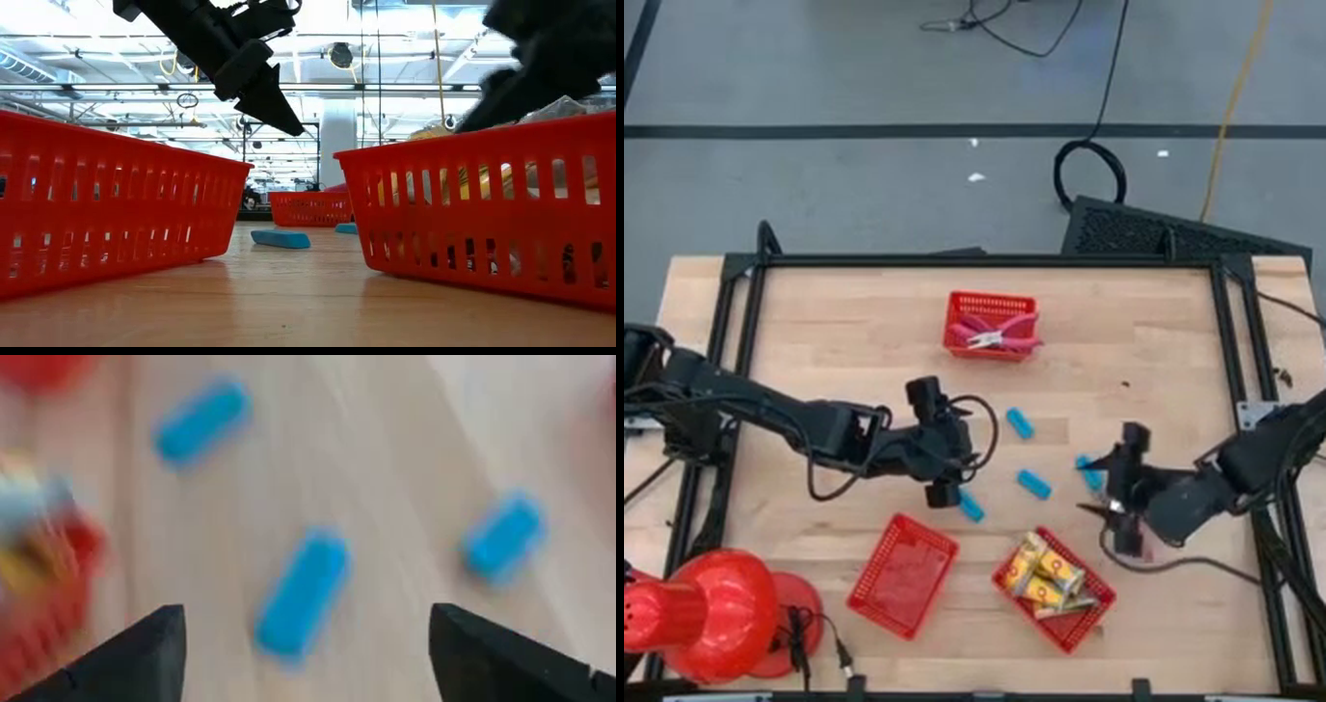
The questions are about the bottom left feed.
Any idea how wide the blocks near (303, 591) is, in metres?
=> Maybe 0.025 metres.
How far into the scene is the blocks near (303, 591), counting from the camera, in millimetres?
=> The camera is 225 millimetres from the blocks near (303, 591).
